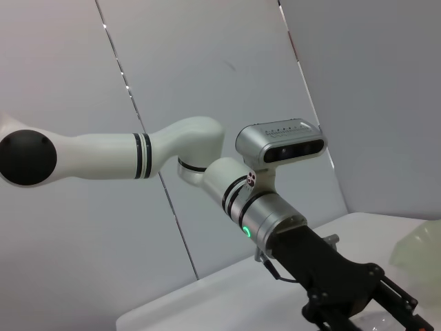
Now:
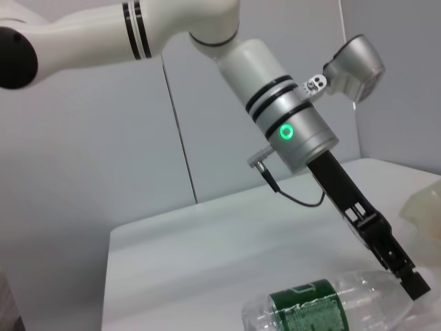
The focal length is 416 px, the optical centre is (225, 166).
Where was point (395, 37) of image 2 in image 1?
[356, 102]
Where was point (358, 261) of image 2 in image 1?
[361, 312]
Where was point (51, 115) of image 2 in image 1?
[50, 213]
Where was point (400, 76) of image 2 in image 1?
[368, 135]
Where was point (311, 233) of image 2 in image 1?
hidden
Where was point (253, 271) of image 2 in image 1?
out of view
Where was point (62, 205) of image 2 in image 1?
[65, 300]
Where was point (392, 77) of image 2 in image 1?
[361, 137]
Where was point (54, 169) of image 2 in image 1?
[56, 265]
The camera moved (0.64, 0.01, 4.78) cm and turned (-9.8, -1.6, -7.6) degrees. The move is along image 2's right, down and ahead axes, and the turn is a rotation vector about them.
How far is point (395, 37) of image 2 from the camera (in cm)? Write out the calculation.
Same point in image 1: (356, 102)
Lens distortion: small
With the camera's turn undone = (356, 102) rotated by (9.8, 1.6, 7.6) degrees = (387, 46)
Shift in y = 46 − 37 = 9 px, too small to triangulate
Estimated depth ≈ 79.9 cm
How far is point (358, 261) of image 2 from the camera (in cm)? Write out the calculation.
Same point in image 1: (361, 312)
Lens distortion: small
With the camera's turn undone = (361, 312) rotated by (9.8, 1.6, 7.6) degrees = (352, 254)
Shift in y = 254 − 261 = -7 px, too small to triangulate
Estimated depth ≈ 52.8 cm
